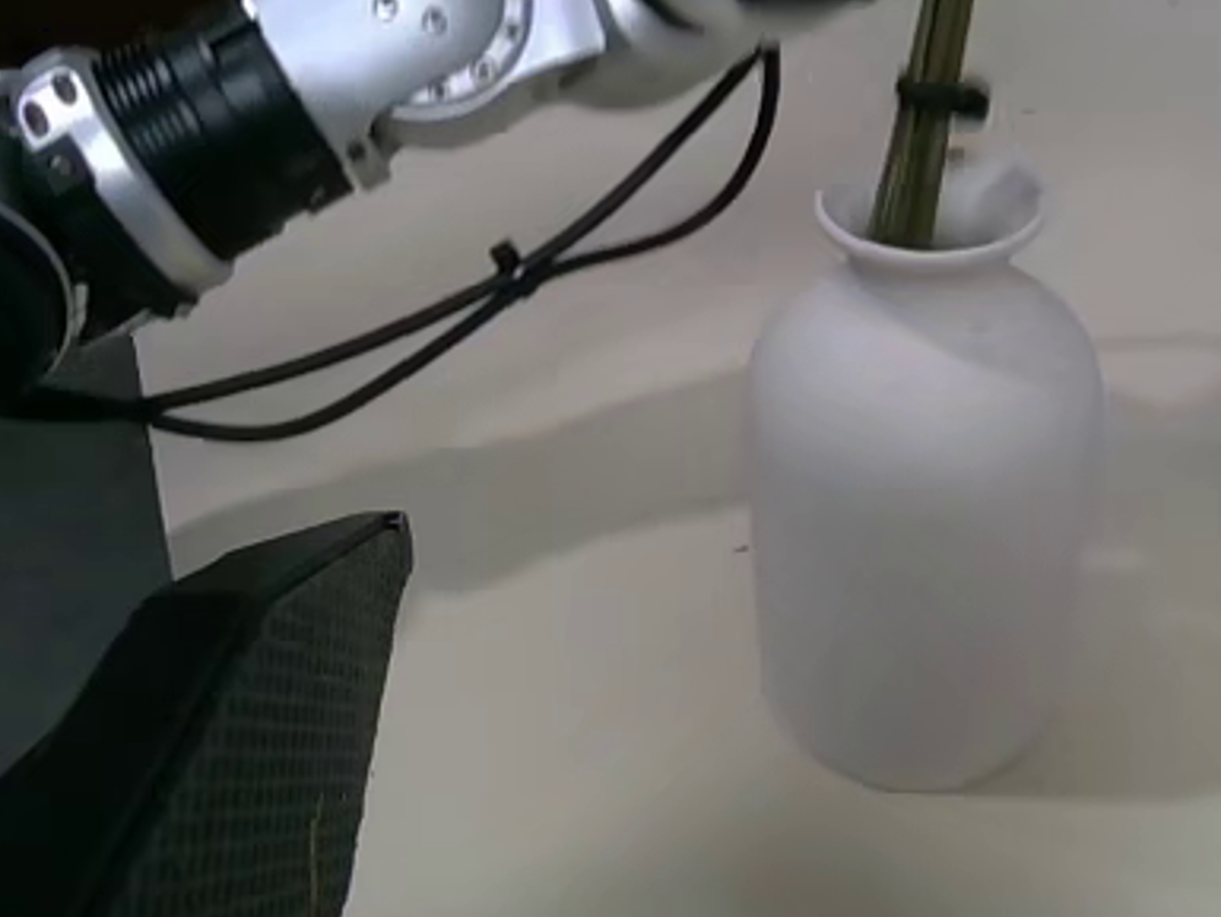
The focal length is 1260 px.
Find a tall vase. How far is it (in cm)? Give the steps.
Location: (927, 398)
Endpoints: (753, 474), (1095, 474)
Span in the image = 1095 - 753 = 342 px
Physical span ≈ 6.9 cm
Depth = focal length * physical span / span in the image = 1260 * 6.9 / 342 = 25.4 cm
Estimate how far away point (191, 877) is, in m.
0.062
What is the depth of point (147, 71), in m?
0.275
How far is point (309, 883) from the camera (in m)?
0.078
